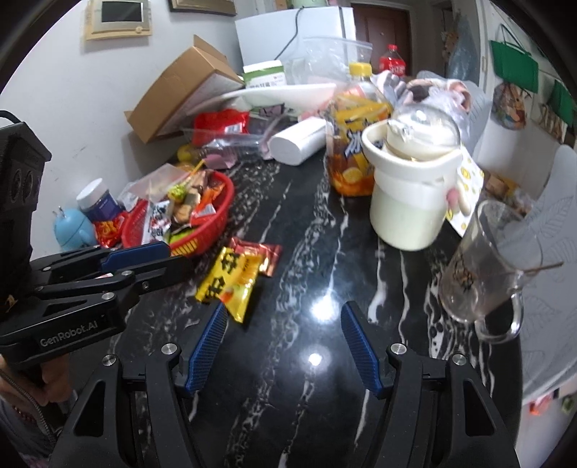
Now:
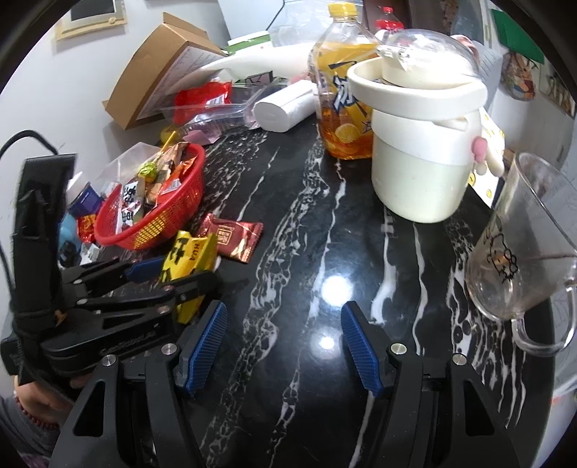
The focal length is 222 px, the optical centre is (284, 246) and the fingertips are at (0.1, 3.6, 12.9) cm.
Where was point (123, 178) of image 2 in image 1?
[153, 196]
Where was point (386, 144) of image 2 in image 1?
[384, 193]
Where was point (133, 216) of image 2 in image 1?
[163, 233]
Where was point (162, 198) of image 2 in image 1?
[197, 221]
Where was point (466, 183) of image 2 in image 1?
[443, 220]
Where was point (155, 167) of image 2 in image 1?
[185, 190]
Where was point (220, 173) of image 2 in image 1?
[240, 198]
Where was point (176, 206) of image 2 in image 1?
[210, 229]
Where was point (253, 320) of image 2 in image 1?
[279, 320]
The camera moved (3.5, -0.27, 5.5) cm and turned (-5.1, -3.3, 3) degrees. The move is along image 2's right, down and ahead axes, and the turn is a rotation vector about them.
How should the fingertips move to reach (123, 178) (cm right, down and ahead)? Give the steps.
In image 1: (153, 196)
Lens distortion: too large to triangulate
Estimated depth ≈ 21.6 cm
Right of the camera ≈ -20.2 cm
Down from the camera ≈ -8.5 cm
From the fingertips = (right, down, depth) − fingertips = (-20.2, -8.5, 21.6) − (0.1, 3.6, 12.9) = (-20.3, -12.1, 8.7) cm
Between the fingers? no
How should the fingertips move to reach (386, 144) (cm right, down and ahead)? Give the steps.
In image 1: (384, 193)
Lens distortion: too large to triangulate
Estimated depth ≈ 14.2 cm
Right of the camera ≈ 7.7 cm
Down from the camera ≈ -7.6 cm
From the fingertips = (right, down, depth) − fingertips = (7.7, -7.6, 14.2) − (0.1, 3.6, 12.9) = (7.6, -11.2, 1.3) cm
Between the fingers? no
